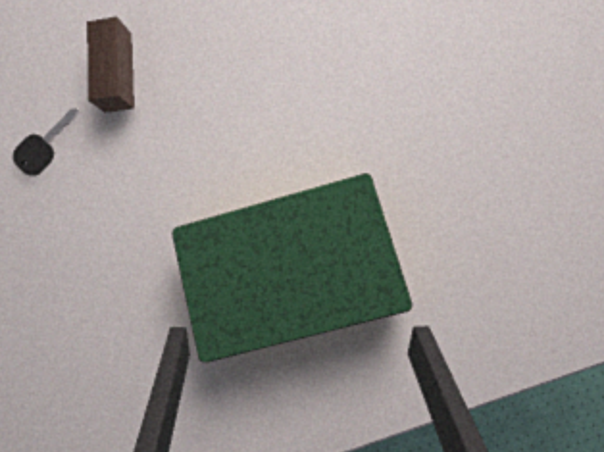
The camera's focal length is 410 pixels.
From where this photo was taken, how far away is the surface at (454, 64)? Measure in centimeters. Approx. 25.6cm
If I'm looking through this camera, how far away is the block at (110, 64)? Measure in centimeters. Approx. 24.5cm
camera to the sponge at (289, 268) longer than camera to the key at (39, 147)? Nope
What's the depth to the surface at (570, 168)? Measure in centimeters. Approx. 24.8cm
How far is the block at (110, 64) to the key at (39, 147)? Measure in centimeters. Approx. 7.8cm
